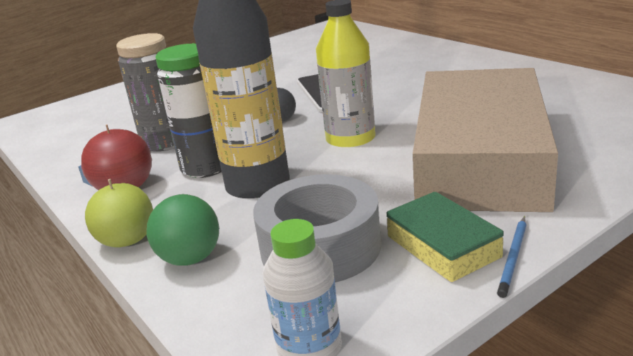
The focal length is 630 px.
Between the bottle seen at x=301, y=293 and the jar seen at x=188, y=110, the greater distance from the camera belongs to the jar.
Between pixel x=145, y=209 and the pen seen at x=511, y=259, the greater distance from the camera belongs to pixel x=145, y=209.
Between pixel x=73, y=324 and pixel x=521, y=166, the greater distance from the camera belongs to pixel x=73, y=324.
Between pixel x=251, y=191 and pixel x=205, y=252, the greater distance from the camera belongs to pixel x=251, y=191.
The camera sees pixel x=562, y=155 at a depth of 27.8 in.
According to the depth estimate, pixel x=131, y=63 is 30.5 in from the camera.
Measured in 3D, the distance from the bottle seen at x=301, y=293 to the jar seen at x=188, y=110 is 13.6 in.
